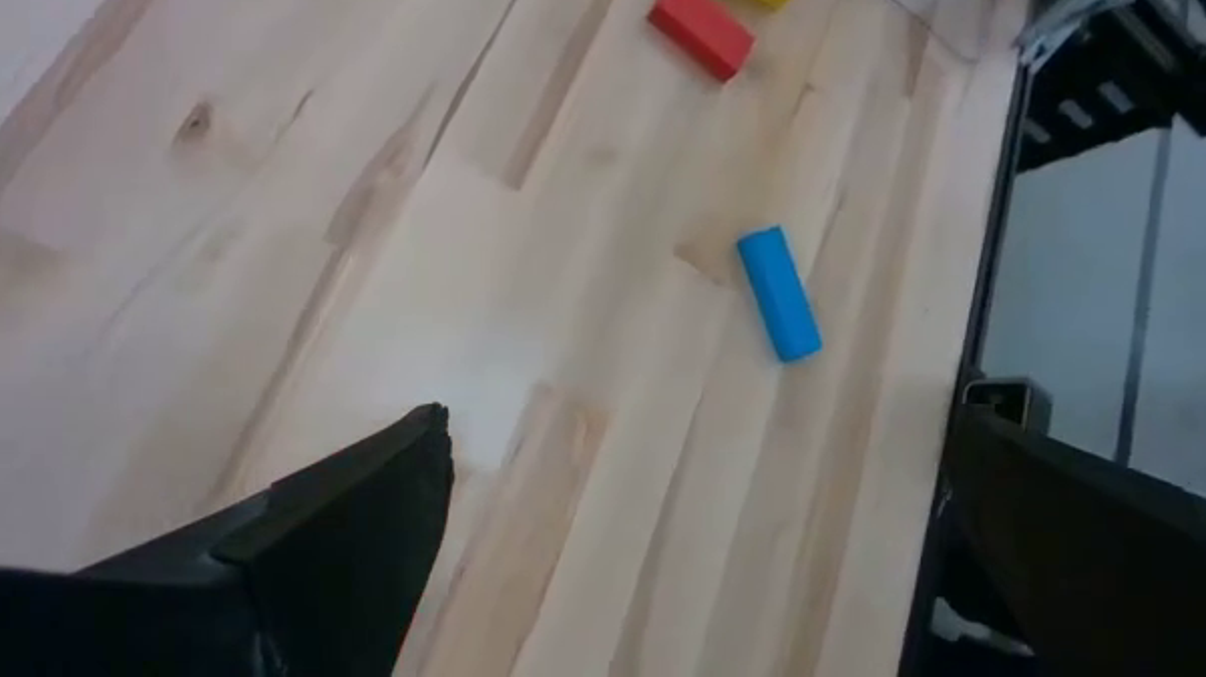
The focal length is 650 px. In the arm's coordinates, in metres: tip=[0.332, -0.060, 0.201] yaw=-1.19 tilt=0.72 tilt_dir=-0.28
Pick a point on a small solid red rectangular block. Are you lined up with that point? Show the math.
Small solid red rectangular block: at (688, 15)
Going straight down, the gripper lands at: (450, 446)
Gap right in the picture ≈ 0.114 m
Gap up in the picture ≈ 0.240 m
Picture right, in the arm's axes = (cos(yaw), sin(yaw)) = (cos(-1.19), sin(-1.19)) = (0.372, -0.928)
Picture up, in the arm's axes = (-sin(yaw), cos(yaw)) = (0.928, 0.372)
Move = gap right · picture right + gap up · picture up = 0.114 · (0.372, -0.928) + 0.240 · (0.928, 0.372) = (0.265, -0.017) m
New position = tip + move = (0.332, -0.060) + (0.265, -0.017) = (0.597, -0.077) m
Distance to move = √(0.265² + (-0.017)²) = 0.266 m
Lined up (within 0.02 m)? 0.266 ≥ 0.02, so no
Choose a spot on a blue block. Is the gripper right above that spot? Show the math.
Blue block: at (764, 246)
Going straight down, the gripper lands at: (450, 446)
Gap right in the picture ≈ 0.164 m
Gap up in the picture ≈ 0.111 m
Picture right, in the arm's axes = (cos(yaw), sin(yaw)) = (cos(-1.19), sin(-1.19)) = (0.372, -0.928)
Picture up, in the arm's axes = (-sin(yaw), cos(yaw)) = (0.928, 0.372)
Move = gap right · picture right + gap up · picture up = 0.164 · (0.372, -0.928) + 0.111 · (0.928, 0.372) = (0.164, -0.111) m
New position = tip + move = (0.332, -0.060) + (0.164, -0.111) = (0.496, -0.171) m
Distance to move = √(0.164² + (-0.111)²) = 0.198 m
Lined up (within 0.02 m)? 0.198 ≥ 0.02, so no
